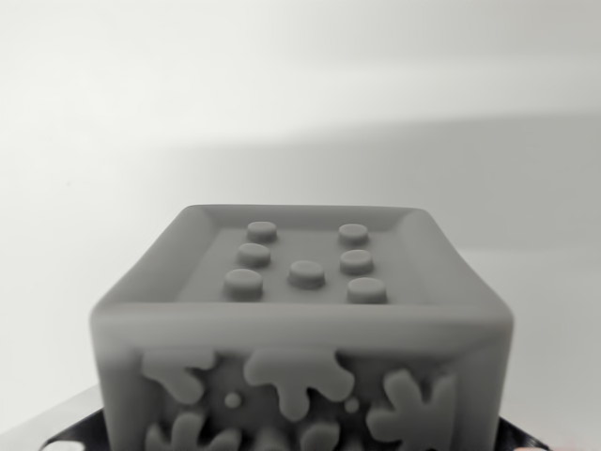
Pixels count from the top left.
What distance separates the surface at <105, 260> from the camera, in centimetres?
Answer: Approx. 22.2 centimetres.
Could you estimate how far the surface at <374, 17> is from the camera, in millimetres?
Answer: Approx. 191 millimetres.
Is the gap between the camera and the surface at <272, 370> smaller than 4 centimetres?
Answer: No.
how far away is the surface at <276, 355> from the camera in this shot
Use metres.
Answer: Approx. 0.073 metres.
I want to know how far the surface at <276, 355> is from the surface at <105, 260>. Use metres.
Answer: Approx. 0.174 metres.
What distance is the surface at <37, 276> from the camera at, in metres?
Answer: Approx. 0.225 metres.
